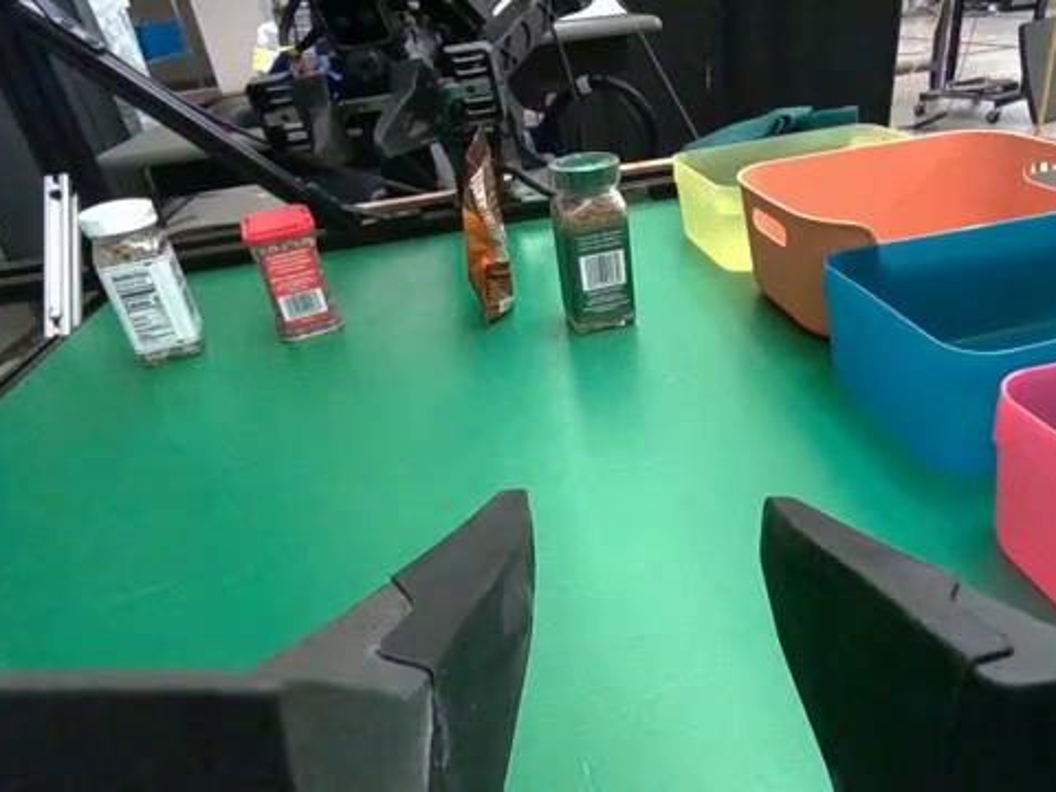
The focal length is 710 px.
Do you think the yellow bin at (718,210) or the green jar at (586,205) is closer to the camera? The green jar, I think.
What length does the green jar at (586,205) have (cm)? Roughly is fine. Around 11 centimetres long.
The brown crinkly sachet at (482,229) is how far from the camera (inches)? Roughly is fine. Roughly 19 inches.
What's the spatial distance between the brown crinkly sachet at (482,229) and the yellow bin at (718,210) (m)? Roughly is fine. It comes to 0.17 metres.
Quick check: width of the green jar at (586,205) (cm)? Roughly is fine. It measures about 5 centimetres.
